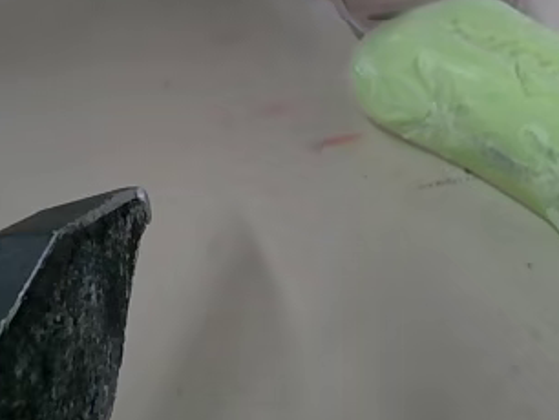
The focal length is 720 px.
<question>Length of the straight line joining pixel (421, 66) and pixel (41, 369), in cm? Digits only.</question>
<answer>10.3</answer>
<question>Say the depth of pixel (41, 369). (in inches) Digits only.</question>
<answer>2.8</answer>
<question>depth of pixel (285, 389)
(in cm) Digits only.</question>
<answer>11.4</answer>
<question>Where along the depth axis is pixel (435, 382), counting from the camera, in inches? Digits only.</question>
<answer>4.6</answer>
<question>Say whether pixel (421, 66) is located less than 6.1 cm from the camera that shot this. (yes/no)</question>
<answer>No</answer>
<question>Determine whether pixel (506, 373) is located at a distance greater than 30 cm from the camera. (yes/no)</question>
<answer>No</answer>
